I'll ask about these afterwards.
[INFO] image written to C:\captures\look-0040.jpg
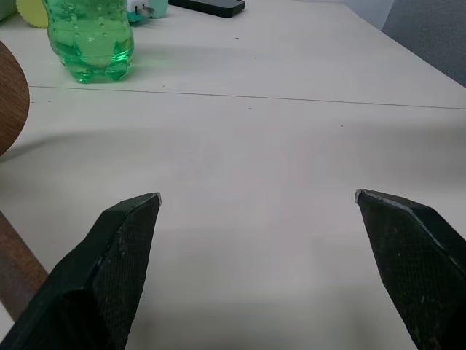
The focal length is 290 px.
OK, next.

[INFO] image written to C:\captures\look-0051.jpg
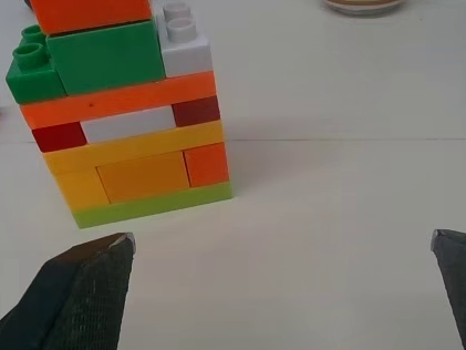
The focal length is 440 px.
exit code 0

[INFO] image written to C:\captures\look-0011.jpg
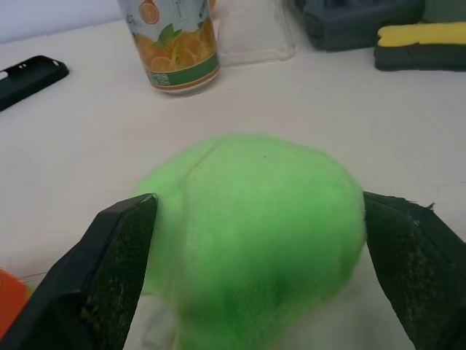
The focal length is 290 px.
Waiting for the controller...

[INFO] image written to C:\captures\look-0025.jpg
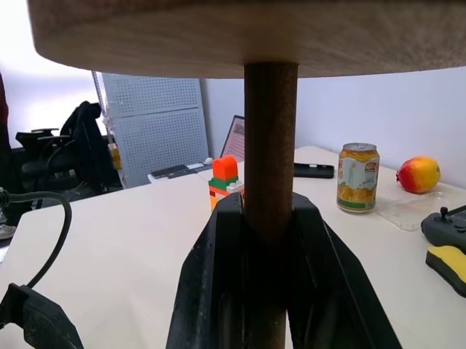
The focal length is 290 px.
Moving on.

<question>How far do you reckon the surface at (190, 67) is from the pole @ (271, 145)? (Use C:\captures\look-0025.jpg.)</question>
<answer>It comes to 0.028 meters.</answer>
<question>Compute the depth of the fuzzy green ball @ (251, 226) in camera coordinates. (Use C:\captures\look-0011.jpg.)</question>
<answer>Maybe 0.082 meters.</answer>
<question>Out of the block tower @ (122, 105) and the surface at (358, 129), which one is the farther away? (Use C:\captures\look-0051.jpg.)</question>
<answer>The surface at (358, 129) is more distant.</answer>
